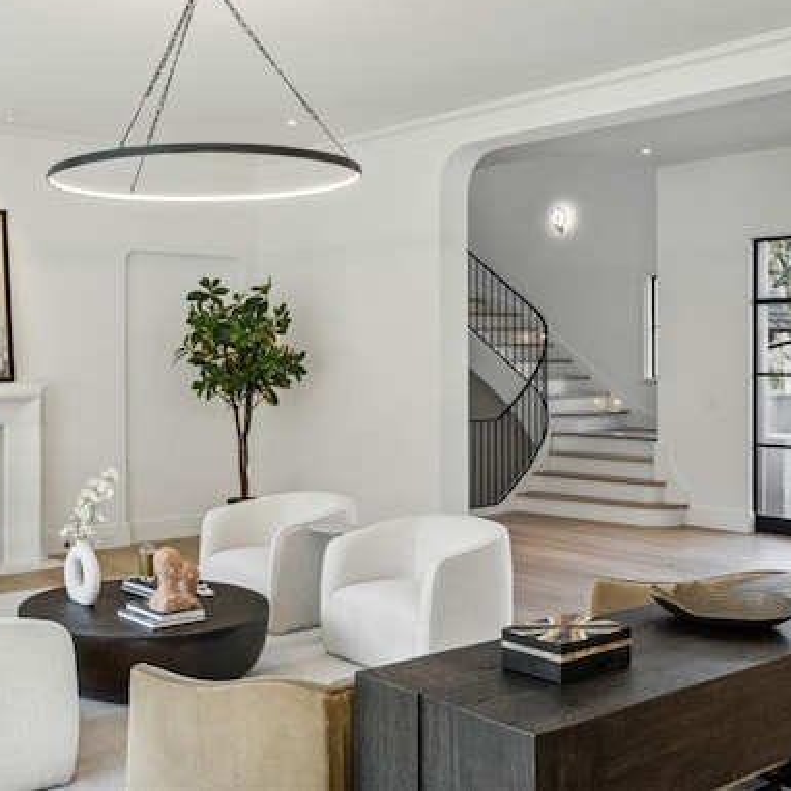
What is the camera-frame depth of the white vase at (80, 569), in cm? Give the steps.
Edges: (83, 540), (83, 606)
Physical span across the view ≈ 28.9 cm
Apparent span = 606 - 540 = 66 px
Focal length ≈ 1060 px
Depth = focal length × physical span / apparent span = 1060 × 28.9 / 66 = 464.2 cm
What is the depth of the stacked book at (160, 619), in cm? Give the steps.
Edges: (116, 613), (205, 620)
Physical span across the view ≈ 36.8 cm
Apparent span = √((205 - 116)² + (620 - 613)²) = 89 px
Depth = focal length × physical span / apparent span = 1060 × 36.8 / 89 = 438.3 cm
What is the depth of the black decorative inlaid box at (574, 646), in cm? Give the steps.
Edges: (500, 653), (632, 645)
Physical span across the view ≈ 29.0 cm
Apparent span = √((632 - 500)² + (653 - 645)²) = 132 px
Depth = focal length × physical span / apparent span = 1060 × 29.0 / 132 = 232.9 cm
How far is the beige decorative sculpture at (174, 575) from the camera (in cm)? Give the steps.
Edges: (172, 546), (172, 613)
Physical span across the view ≈ 28.1 cm
Apparent span = 613 - 546 = 67 px
Depth = focal length × physical span / apparent span = 1060 × 28.1 / 67 = 444.6 cm
